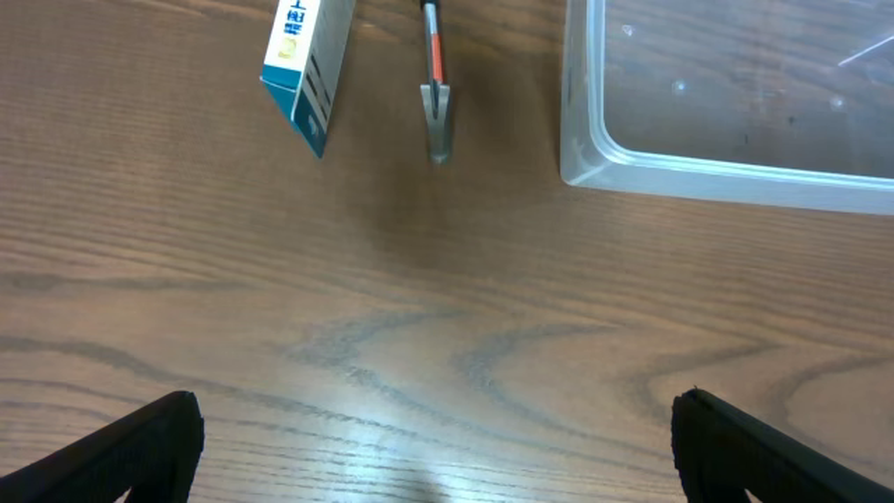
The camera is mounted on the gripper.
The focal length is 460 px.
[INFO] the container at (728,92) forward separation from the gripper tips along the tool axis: 27.5 centimetres
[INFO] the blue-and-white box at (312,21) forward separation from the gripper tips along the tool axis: 19.6 centimetres
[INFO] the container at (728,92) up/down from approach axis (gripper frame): Up by 3.2 centimetres
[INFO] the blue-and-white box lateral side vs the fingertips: Left
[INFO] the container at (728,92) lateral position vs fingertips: Right by 20.3 centimetres
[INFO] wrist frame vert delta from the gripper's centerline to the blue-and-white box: Up by 7.7 centimetres
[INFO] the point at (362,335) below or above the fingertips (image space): Above
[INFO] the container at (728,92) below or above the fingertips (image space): Above
